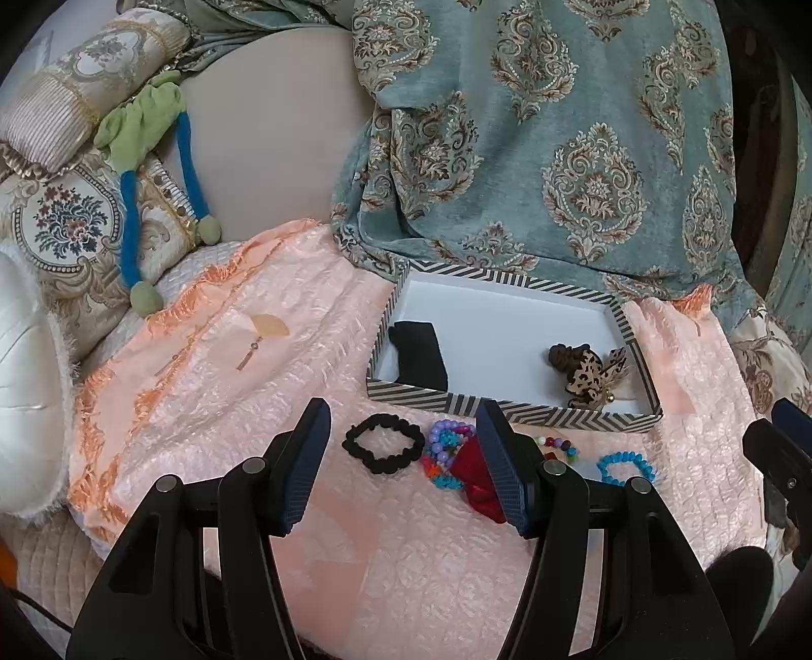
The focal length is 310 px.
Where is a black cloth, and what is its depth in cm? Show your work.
Position in the image: (421, 355)
Opposite edges: (397, 360), (441, 353)
Apparent size = √((441 - 397)² + (360 - 353)²) = 45 px
Actual size ≈ 4.7 cm
Distance = focal length · actual size / apparent size = 310 · 4.7 / 45 = 32.4 cm
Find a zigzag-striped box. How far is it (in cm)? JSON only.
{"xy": [513, 406], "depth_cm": 27.0}
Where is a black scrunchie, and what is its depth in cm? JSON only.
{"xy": [384, 443], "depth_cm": 27.4}
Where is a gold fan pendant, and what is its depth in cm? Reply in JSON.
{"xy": [264, 330], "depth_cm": 39.4}
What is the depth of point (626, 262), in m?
0.462
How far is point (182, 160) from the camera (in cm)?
53.9
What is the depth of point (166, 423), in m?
0.269
